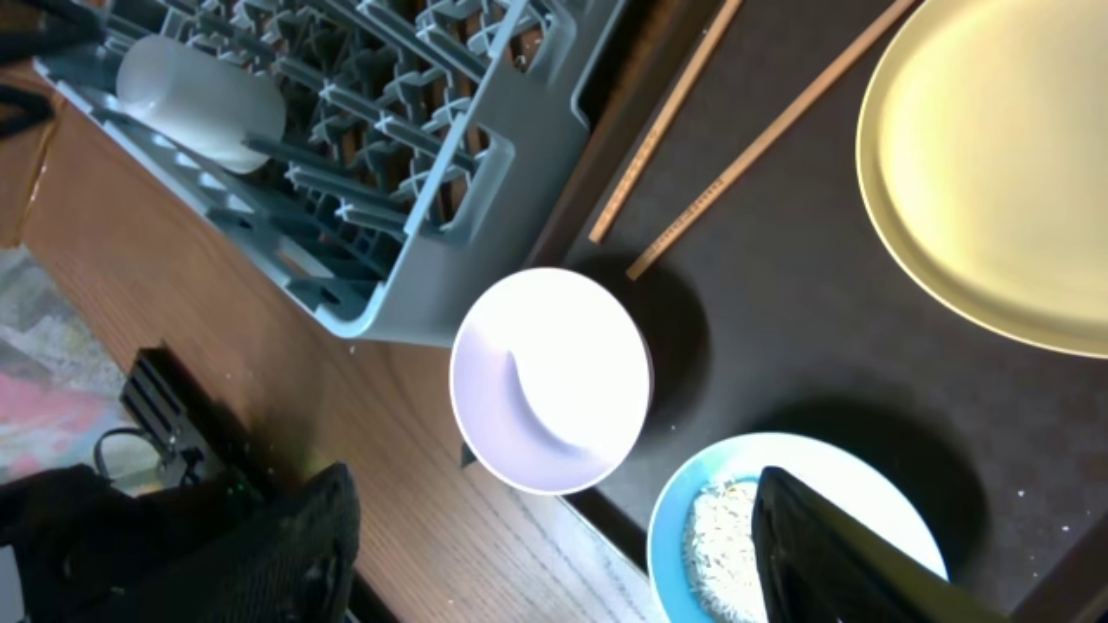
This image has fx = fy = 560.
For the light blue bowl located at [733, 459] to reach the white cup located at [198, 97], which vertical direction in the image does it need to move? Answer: up
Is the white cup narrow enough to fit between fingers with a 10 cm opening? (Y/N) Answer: Y
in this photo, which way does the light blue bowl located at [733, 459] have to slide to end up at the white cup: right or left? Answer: left
